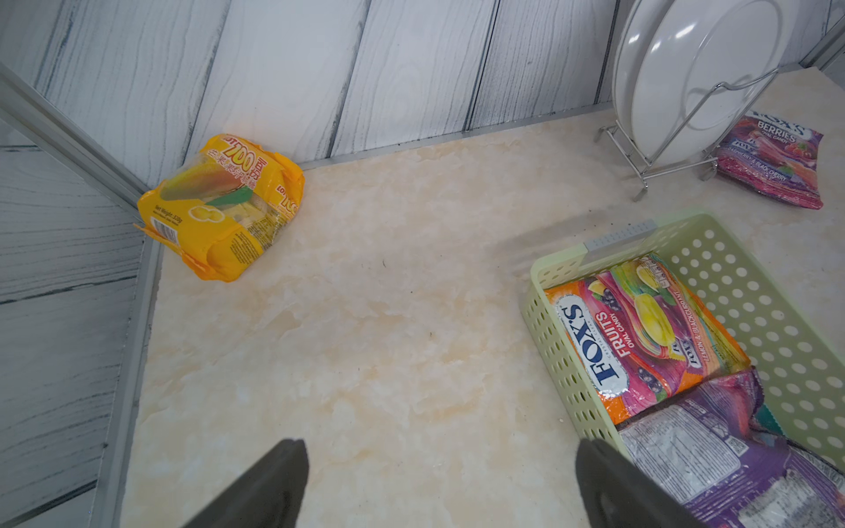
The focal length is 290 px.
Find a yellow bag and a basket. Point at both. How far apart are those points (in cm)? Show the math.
Yellow bag: at (215, 213), depth ~ 34.3 cm
Basket: at (708, 255), depth ~ 30.9 cm
Offset in the image plane ~ 54.4 cm
Depth offset = 34.3 - 30.9 = 3.4 cm
Total distance = sqrt(offset in the image plane**2 + depth offset**2) = sqrt(54.4**2 + 3.4**2) = 54.5 cm
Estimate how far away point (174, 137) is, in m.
0.396
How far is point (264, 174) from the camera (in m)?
0.369
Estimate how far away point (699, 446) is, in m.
0.259
